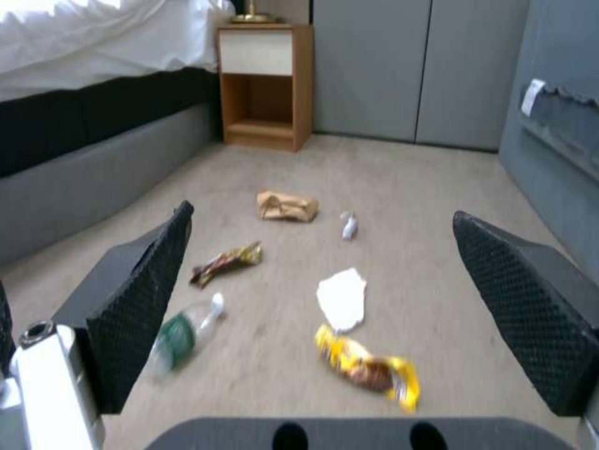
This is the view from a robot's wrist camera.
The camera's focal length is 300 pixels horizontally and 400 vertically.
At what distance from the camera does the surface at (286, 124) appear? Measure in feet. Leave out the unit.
5.1

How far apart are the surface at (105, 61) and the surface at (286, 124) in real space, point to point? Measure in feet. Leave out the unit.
2.7

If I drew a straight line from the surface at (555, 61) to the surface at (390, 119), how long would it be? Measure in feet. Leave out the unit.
2.2

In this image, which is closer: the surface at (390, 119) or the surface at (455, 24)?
surface at (455, 24)

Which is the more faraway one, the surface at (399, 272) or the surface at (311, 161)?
surface at (311, 161)

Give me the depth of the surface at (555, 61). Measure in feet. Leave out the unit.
3.6

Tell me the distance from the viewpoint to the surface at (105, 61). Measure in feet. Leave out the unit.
2.9

